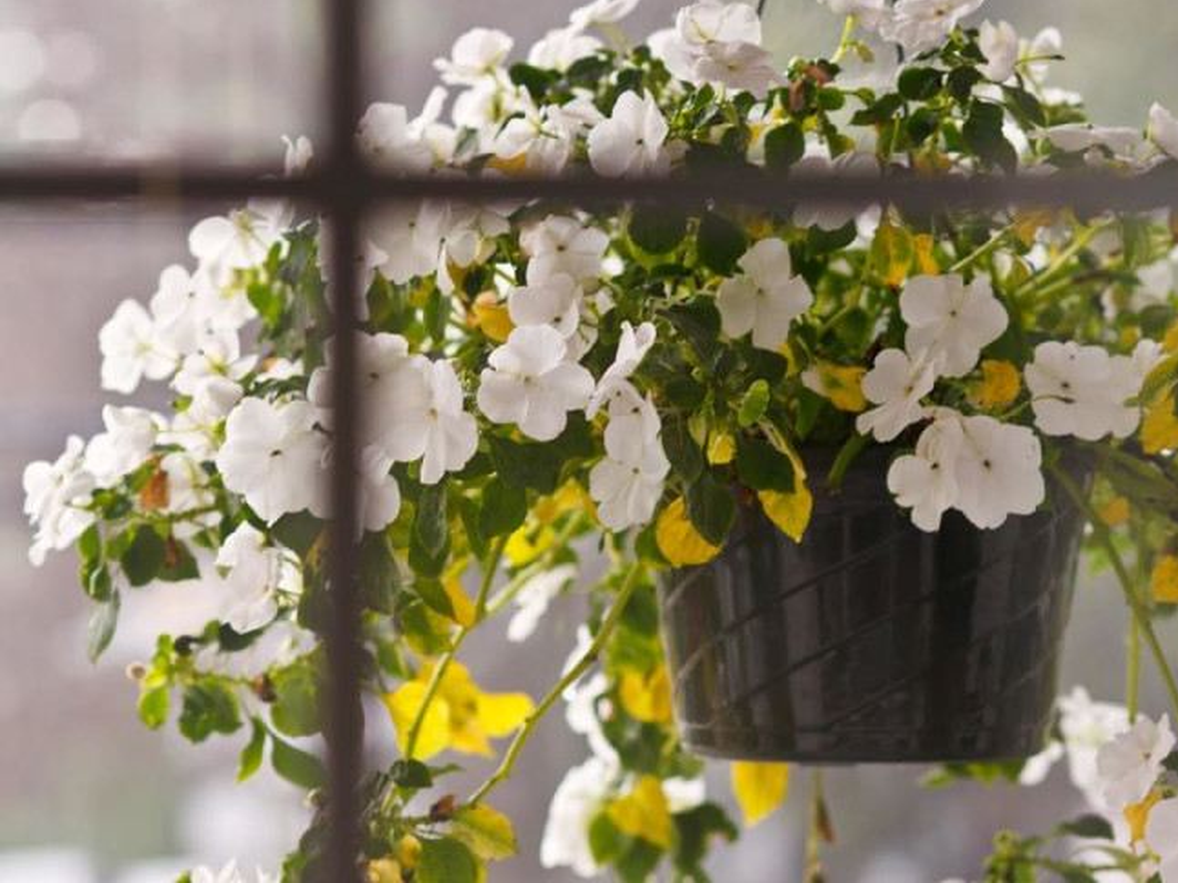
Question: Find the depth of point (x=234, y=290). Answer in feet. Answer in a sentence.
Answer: Looking through the camera, point (x=234, y=290) is about 4.8 feet away.

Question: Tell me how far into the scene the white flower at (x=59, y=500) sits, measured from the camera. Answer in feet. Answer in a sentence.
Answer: Seen from the camera, the white flower at (x=59, y=500) lies at a depth of 4.5 feet.

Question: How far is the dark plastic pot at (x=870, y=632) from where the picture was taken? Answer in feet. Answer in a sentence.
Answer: Looking through the camera, the dark plastic pot at (x=870, y=632) is about 4.4 feet away.

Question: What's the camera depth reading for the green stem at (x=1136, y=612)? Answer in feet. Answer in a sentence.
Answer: The depth of the green stem at (x=1136, y=612) is 4.8 feet.

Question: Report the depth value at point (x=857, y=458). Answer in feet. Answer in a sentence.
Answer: The range from the camera to point (x=857, y=458) is 4.4 feet.

